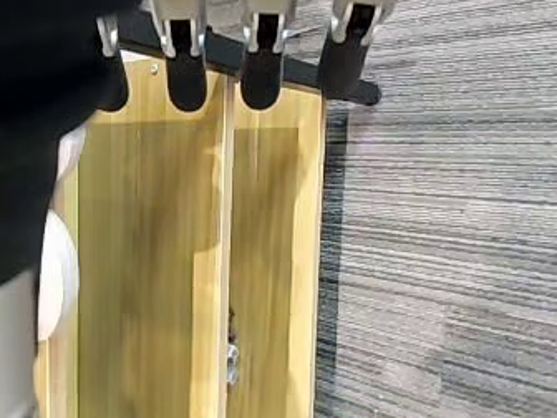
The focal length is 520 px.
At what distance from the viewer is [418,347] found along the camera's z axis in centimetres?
66.6

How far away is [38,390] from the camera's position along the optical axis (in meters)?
0.306

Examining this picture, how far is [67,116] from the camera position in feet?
0.187

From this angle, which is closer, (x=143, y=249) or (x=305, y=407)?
(x=143, y=249)

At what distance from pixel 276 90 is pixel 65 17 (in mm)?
139

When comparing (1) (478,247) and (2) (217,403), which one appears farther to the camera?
(1) (478,247)

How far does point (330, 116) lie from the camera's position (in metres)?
0.700

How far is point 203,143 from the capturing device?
44.8cm

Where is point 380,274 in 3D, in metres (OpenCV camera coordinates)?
(0.120, 0.080, 0.682)

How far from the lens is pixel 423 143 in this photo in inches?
25.53

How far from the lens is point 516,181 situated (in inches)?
24.01

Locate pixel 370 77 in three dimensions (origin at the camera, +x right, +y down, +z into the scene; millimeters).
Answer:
(107, -161, 672)

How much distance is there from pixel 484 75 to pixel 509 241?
6.99 inches

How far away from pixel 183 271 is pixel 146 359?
0.106 m

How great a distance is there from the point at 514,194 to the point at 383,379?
26.2cm

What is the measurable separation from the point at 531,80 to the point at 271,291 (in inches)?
13.70

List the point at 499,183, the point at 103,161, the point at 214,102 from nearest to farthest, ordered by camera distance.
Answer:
the point at 214,102 < the point at 103,161 < the point at 499,183

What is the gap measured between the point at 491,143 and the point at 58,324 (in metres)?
0.502

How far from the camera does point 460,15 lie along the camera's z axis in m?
0.621

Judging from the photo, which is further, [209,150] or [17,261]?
[209,150]

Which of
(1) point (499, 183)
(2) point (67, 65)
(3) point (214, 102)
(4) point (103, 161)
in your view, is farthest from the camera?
(1) point (499, 183)

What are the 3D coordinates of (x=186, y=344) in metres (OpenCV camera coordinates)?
(-0.085, 0.125, 0.475)

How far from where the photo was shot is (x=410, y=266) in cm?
66.5
